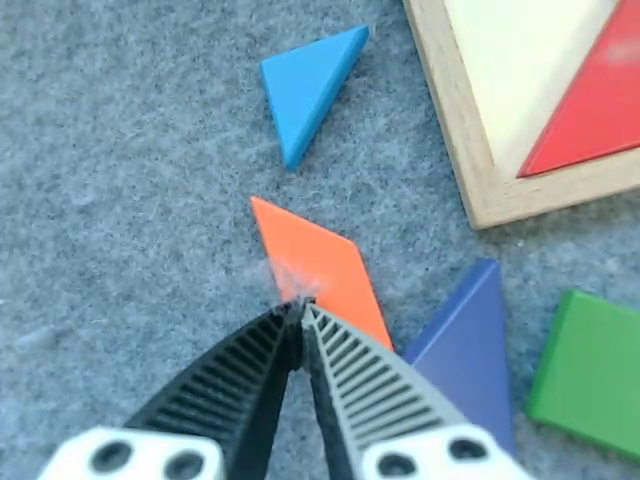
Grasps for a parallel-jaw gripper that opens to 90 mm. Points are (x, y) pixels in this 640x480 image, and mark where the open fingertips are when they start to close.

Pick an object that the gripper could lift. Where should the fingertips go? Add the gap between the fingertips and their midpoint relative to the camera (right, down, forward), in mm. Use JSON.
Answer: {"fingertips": [[238, 58], [366, 123]], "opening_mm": 47, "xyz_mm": [-6, -46, 141]}

